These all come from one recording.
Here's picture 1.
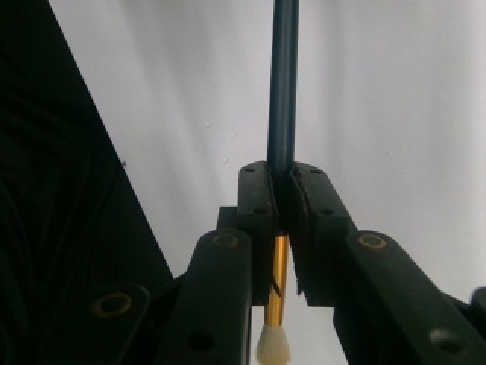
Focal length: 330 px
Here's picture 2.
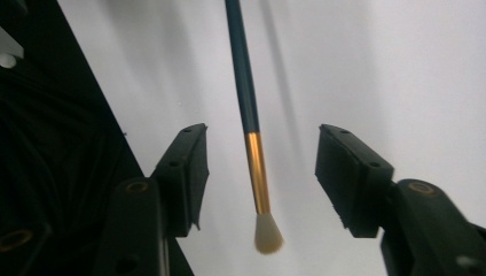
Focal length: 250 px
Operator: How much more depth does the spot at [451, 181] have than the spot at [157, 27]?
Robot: About 45mm.
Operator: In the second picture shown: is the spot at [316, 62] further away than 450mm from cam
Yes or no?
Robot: No.
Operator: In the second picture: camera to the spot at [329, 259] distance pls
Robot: About 259mm.
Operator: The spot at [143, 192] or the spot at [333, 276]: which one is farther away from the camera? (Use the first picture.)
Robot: The spot at [143, 192].
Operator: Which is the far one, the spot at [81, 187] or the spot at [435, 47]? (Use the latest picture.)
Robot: The spot at [81, 187].
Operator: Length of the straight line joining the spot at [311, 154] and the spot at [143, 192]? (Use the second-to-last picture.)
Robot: About 102mm.
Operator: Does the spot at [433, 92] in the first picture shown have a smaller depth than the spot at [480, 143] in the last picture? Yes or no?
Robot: Yes.
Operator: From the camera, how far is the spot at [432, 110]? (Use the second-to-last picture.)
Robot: About 175mm.
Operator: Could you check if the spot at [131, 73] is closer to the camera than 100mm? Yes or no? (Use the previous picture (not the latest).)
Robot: No.
